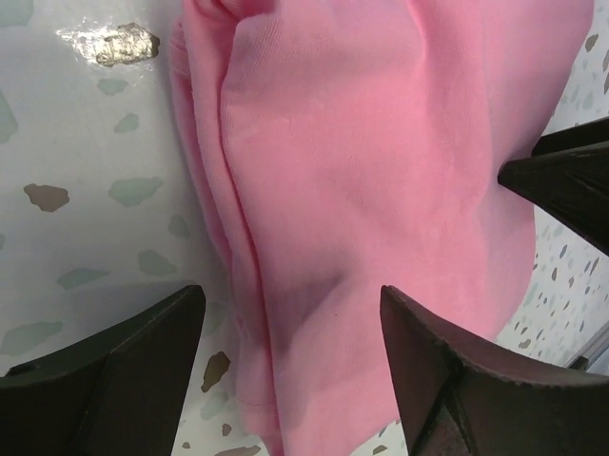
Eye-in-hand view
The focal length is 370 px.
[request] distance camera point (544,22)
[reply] It's roughly 19.4 centimetres from the lens.
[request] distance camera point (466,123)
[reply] It's roughly 17.9 centimetres from the lens.
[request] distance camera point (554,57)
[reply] It's roughly 20.8 centimetres from the lens.
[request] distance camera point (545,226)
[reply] It's roughly 33.6 centimetres from the lens.
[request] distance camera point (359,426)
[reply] It's roughly 19.0 centimetres from the lens.
